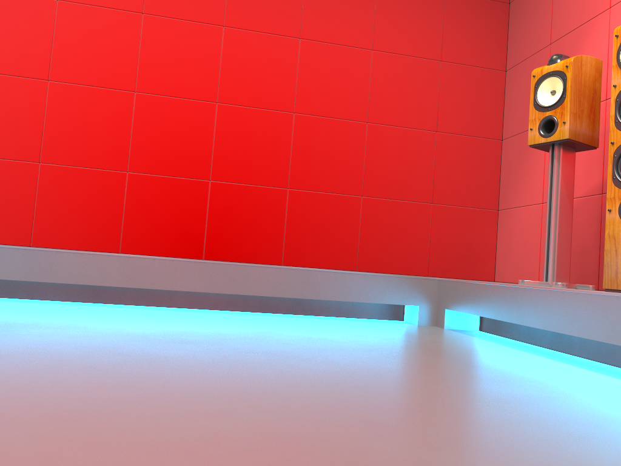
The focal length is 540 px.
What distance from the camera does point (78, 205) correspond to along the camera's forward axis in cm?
323

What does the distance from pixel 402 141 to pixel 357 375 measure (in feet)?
8.41

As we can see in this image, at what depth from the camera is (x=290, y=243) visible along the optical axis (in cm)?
347

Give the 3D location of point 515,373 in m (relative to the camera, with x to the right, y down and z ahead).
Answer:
(0.59, 0.40, 1.55)

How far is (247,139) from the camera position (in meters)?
3.45

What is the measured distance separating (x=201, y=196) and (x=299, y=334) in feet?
5.18

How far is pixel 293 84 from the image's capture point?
11.6 feet

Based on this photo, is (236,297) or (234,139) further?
(234,139)

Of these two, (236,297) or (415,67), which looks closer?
(236,297)

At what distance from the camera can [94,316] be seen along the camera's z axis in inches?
84.0

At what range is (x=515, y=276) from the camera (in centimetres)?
350

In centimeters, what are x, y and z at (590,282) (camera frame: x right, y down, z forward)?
(147, 26, 283)

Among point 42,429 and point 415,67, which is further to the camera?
point 415,67

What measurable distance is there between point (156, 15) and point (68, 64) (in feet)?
2.01

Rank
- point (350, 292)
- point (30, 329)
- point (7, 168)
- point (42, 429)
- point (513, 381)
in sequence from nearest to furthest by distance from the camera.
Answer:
point (42, 429) → point (513, 381) → point (30, 329) → point (350, 292) → point (7, 168)

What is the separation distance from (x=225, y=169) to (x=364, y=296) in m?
1.28

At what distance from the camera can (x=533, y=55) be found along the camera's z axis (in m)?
3.52

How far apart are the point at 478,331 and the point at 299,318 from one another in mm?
900

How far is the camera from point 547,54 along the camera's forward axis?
3375 mm

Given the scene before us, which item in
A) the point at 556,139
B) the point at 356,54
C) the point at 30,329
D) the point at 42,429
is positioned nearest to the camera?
the point at 42,429

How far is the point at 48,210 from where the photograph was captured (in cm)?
319

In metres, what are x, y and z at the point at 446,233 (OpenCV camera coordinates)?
(0.93, 0.01, 3.69)

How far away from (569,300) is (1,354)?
5.54ft
